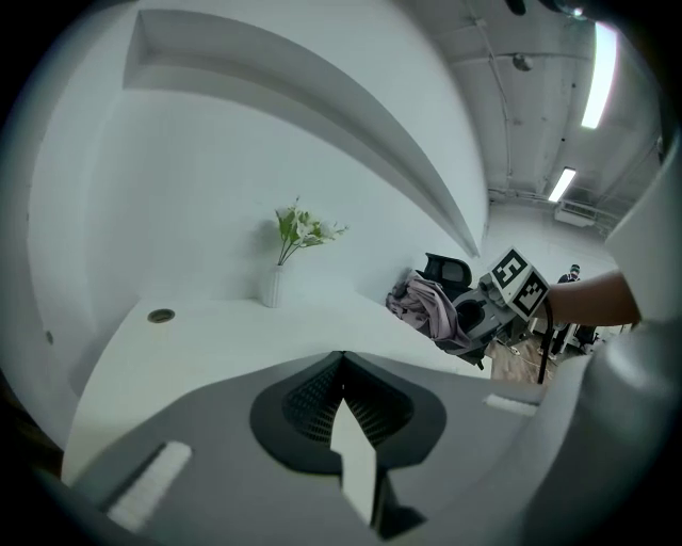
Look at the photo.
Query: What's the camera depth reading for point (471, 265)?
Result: The camera is 3108 mm from point (471, 265).
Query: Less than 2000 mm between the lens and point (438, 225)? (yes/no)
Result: yes
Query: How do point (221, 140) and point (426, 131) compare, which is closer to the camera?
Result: Going with point (221, 140).
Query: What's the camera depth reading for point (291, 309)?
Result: Roughly 459 mm.
